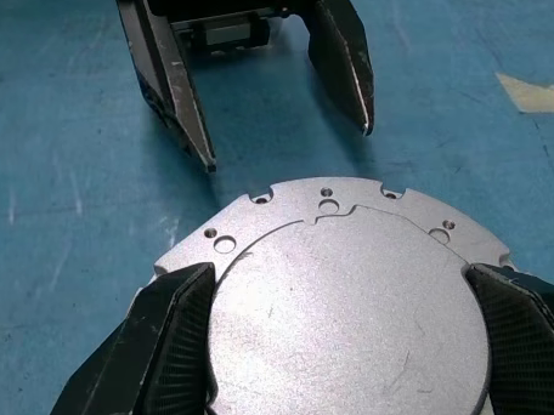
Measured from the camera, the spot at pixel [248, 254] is 10 cm away.
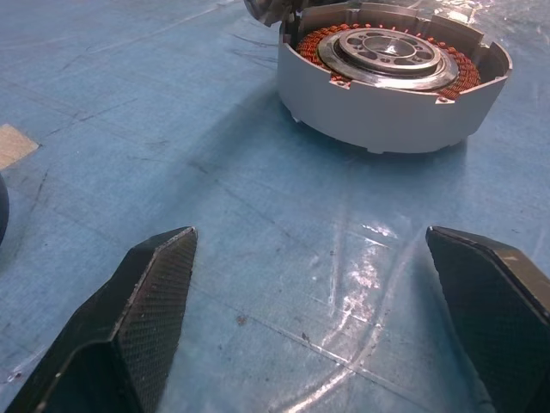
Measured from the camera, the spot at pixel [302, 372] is 8 cm away.
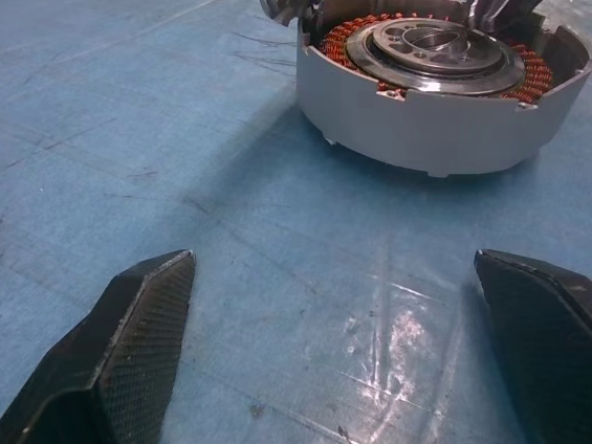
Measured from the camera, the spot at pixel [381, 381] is 9 cm away.
